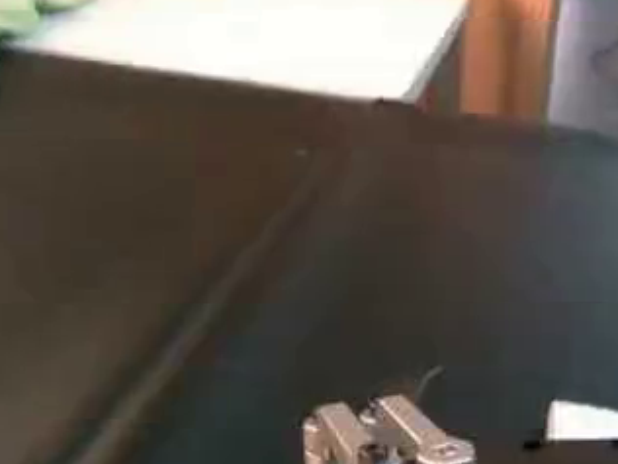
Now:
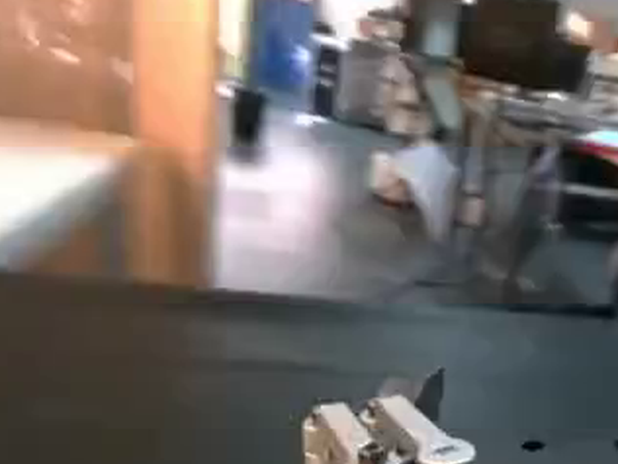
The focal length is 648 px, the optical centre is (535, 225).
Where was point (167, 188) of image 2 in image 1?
[497, 24]
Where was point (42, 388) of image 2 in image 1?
[528, 232]
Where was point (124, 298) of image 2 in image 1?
[549, 142]
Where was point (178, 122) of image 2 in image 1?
out of view
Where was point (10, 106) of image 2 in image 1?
out of view
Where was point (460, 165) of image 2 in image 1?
out of view
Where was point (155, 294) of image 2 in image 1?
[574, 139]
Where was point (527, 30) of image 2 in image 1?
out of view
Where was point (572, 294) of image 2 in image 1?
out of view
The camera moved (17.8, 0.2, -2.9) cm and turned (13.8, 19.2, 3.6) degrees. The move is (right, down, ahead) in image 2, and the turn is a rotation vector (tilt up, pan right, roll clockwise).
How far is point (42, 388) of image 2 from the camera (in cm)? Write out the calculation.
In image 1: (528, 232)
Lens distortion: small
With the camera's turn undone = (528, 232) rotated by (-13.8, -19.2, -3.6) degrees = (302, 407)
Disparity in x = 302 - 42 = 260 px
Pixels from centre = 302 - 535 = -233 px
Depth = (focal length * move right - pixels from centre * move ahead) / disparity = (648 * 17.8 - (-233) * (-2.9)) / 260 = (11534.4 - 675.7) / 260 = 10858.7 / 260 = 41.8 cm
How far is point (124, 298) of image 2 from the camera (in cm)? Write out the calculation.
In image 1: (549, 142)
Lens distortion: small
With the camera's turn undone = (549, 142) rotated by (-13.8, -19.2, -3.6) degrees = (324, 306)
Disparity in x = 324 - 124 = 200 px
Pixels from centre = 324 - 535 = -211 px
Depth = (focal length * move right - pixels from centre * move ahead) / disparity = (648 * 17.8 - (-211) * (-2.9)) / 200 = (11534.4 - 611.9) / 200 = 10922.5 / 200 = 54.6 cm
